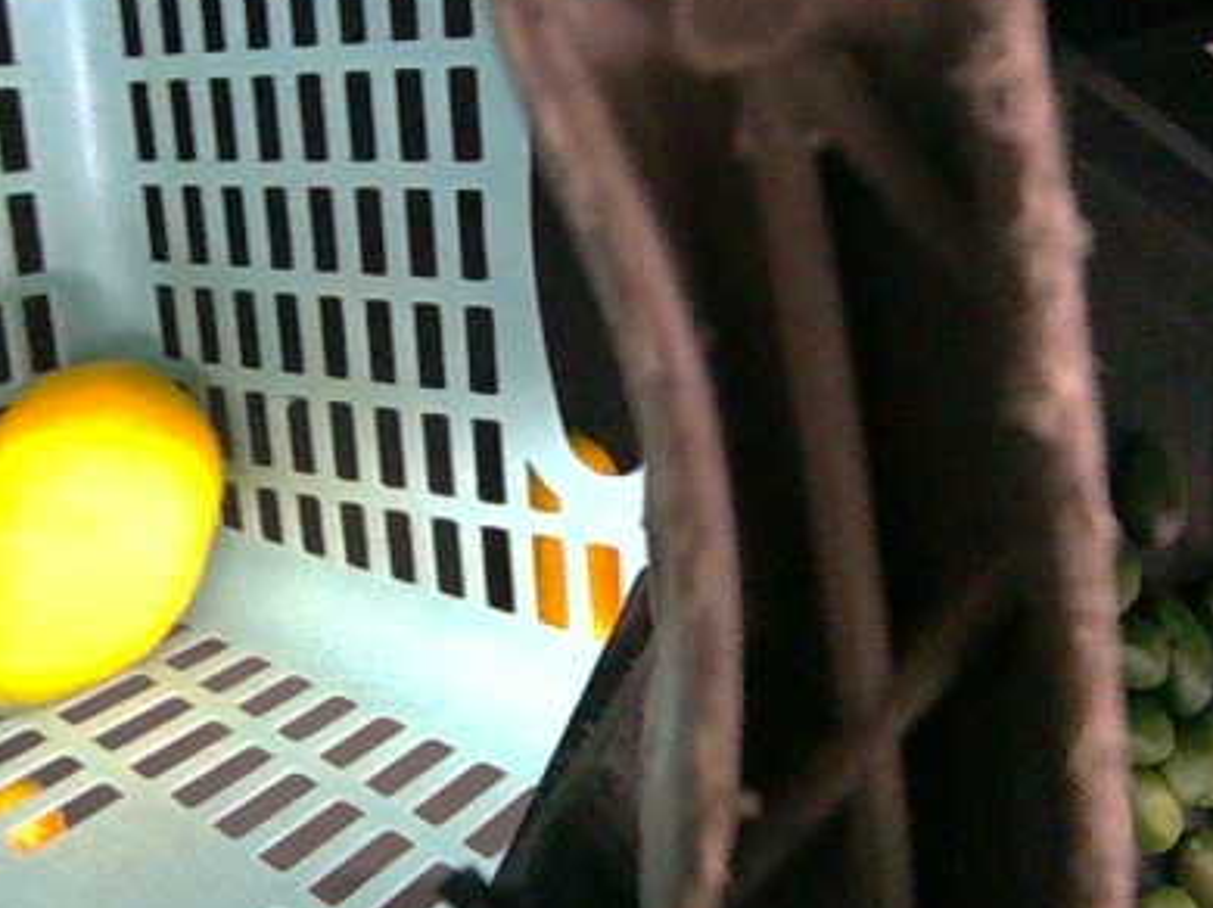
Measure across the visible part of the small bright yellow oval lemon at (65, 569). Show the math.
Physical size ≈ 8.5 cm
Edge pixels: (4, 704), (156, 370)
Size in pixels = √((156 − 4)² + (704 − 370)²) = 367 px
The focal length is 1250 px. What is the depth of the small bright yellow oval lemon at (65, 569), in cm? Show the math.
Distance from the camera = focal length × physical size / size in pixels = 1250 × 8.5 / 367 = 29.0 cm
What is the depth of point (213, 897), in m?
0.24
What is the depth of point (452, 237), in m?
0.28
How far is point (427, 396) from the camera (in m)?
0.29
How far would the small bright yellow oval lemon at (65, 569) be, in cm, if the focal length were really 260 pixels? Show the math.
Distance from the camera = focal length × physical size / size in pixels = 260 × 8.5 / 367 = 6.0 cm
